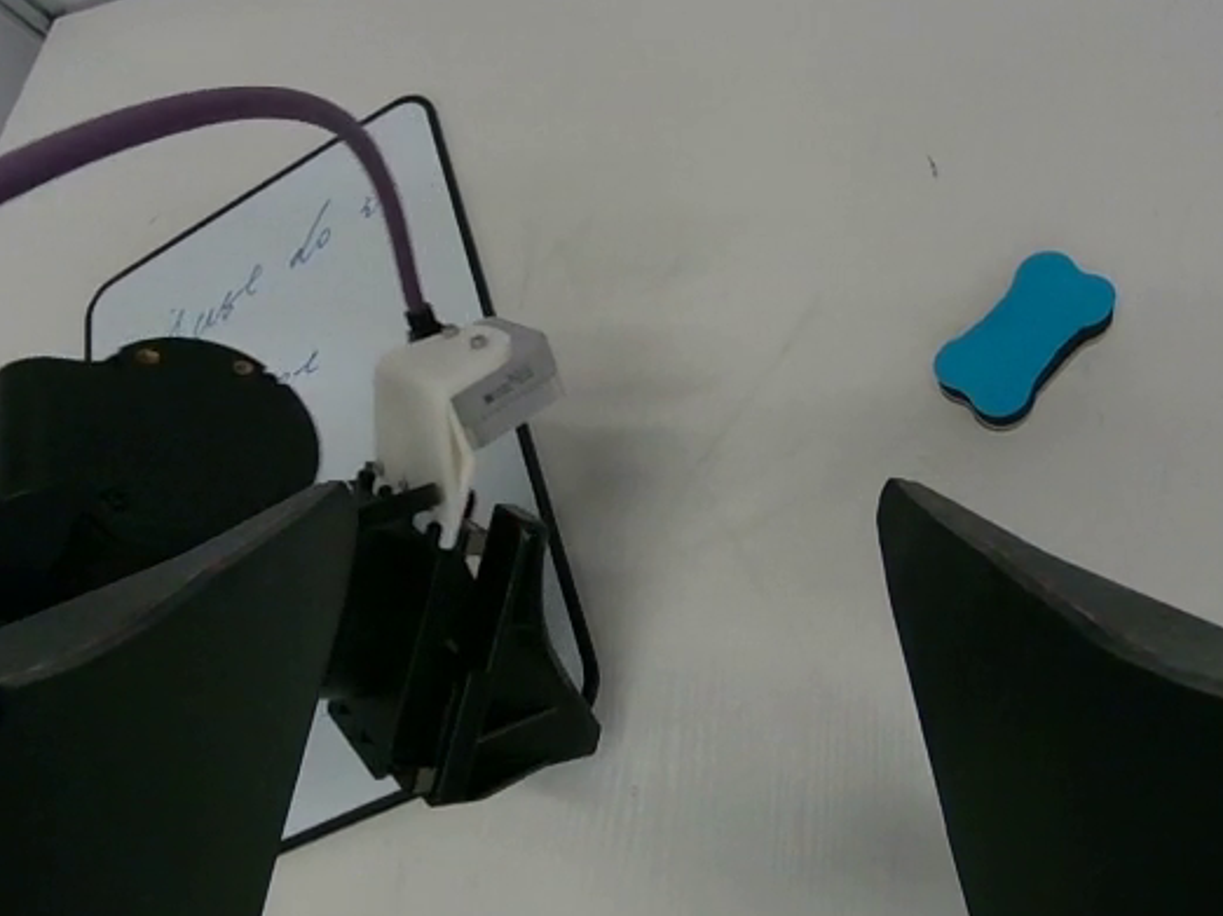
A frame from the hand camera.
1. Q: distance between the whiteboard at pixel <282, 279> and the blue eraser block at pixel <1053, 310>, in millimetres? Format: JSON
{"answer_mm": 446}
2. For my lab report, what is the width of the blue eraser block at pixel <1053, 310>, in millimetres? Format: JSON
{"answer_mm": 35}
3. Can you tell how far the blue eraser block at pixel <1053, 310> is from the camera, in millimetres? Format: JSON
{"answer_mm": 364}
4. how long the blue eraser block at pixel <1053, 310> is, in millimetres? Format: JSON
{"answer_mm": 72}
